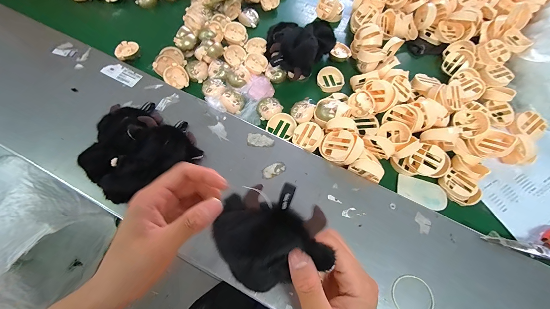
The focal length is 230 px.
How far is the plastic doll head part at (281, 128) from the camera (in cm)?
45.7
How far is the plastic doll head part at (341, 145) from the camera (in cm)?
40.1
